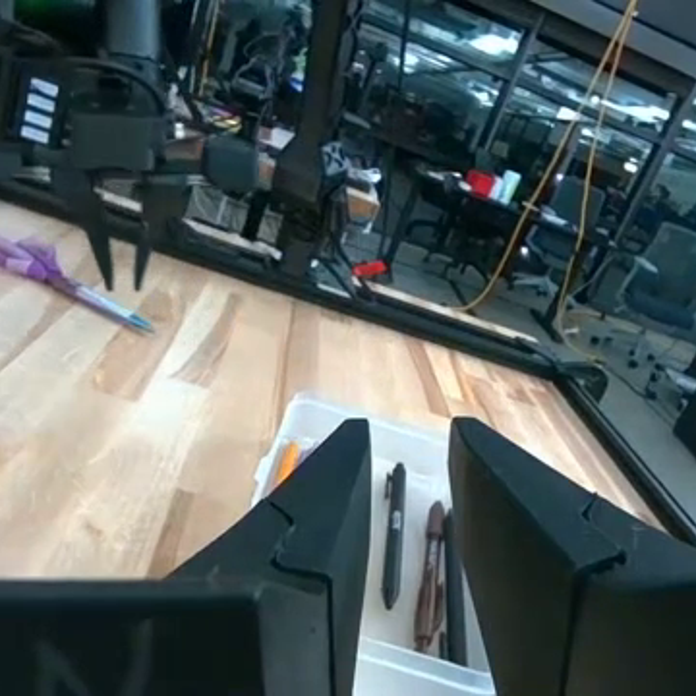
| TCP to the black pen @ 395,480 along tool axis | 29 cm |
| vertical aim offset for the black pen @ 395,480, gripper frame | down by 19 cm |
